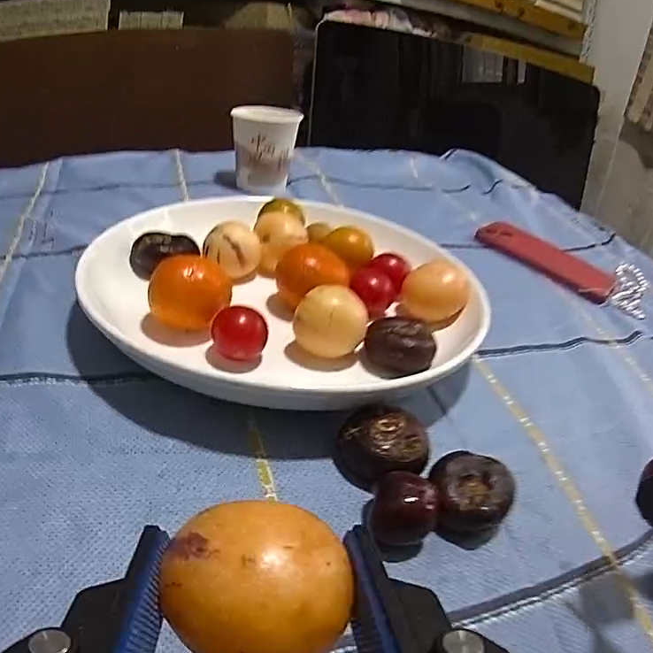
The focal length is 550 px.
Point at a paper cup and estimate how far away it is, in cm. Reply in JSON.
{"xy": [264, 134], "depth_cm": 49.0}
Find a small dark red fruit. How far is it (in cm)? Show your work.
Position in the image: (240, 330)
Endpoints: (211, 333), (267, 333)
Apparent span = 267 - 211 = 56 px
Real span ≈ 2.9 cm
Distance from the camera = focal length · real span / apparent span = 550 · 2.9 / 56 = 28.5 cm
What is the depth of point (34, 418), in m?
0.263
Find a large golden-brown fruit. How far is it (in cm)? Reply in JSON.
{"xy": [254, 577], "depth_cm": 9.5}
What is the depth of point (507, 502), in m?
0.219
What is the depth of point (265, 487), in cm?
24.2
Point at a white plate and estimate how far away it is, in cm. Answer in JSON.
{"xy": [96, 273], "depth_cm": 31.9}
